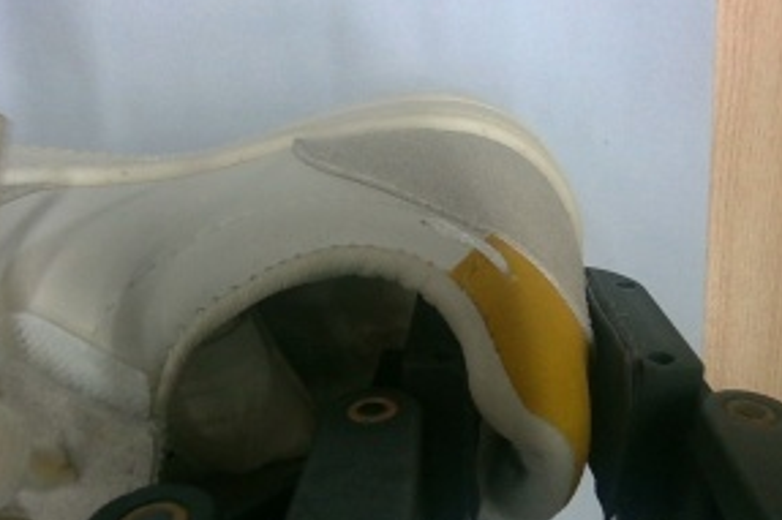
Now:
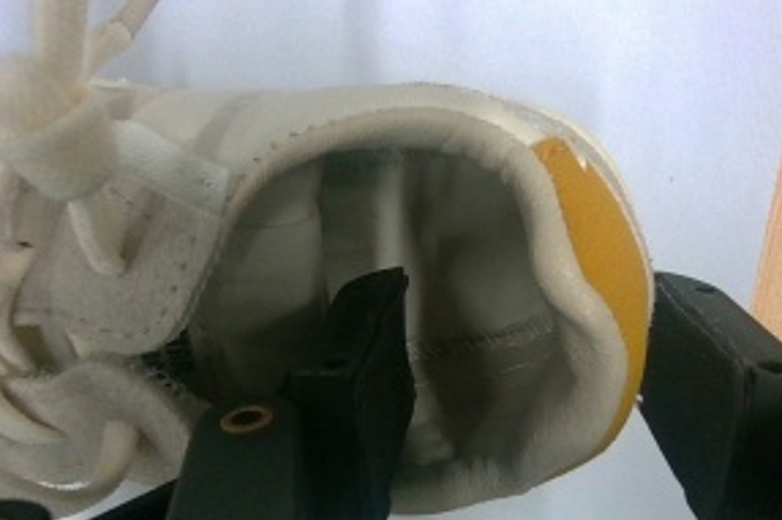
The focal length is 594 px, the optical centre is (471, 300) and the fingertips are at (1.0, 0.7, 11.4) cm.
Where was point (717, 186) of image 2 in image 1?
[652, 145]
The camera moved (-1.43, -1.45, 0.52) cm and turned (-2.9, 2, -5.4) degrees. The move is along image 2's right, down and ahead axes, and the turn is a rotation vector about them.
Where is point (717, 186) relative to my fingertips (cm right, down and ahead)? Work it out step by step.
In image 1: (652, 145)
Lens distortion: small
Without the rotation = (652, 145) rotated by (2.9, -2, 5.4) degrees = (647, 131)
Shift in x = 647 - 717 = -70 px
Pixels from centre = 647 - 471 = 176 px
Depth = (focal length × move right - pixels from centre × move ahead) / shift = (594 × (-1.43) - 176 × 0.52) / (-70) = (-849.42 - 91.52) / (-70) = -940.94 / (-70) = 13.4 cm
Right of the camera = (x - centre x) × depth / focal length = (717 - 471) × 13.4 / 594 = 5.5 cm
Down from the camera = (y - centre y) × depth / focal length = (186 - 300) × 13.4 / 594 = -2.6 cm
From the fingertips = (right, down, depth) - fingertips = (5.5, -2.6, 13.4) - (1.0, 0.7, 11.4) = (4.5, -3.3, 2.0) cm
Between the fingers? no
